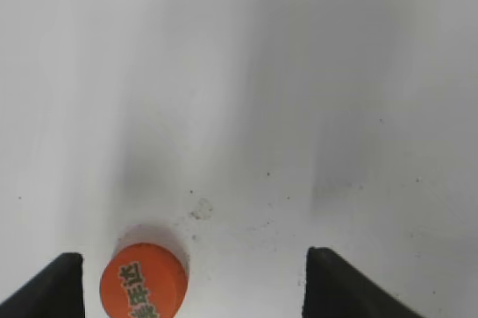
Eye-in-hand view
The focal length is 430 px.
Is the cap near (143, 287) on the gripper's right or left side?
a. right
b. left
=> b.
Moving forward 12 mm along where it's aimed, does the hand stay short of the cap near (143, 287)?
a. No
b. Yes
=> b.
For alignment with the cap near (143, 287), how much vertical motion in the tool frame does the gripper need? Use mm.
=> 20 mm down
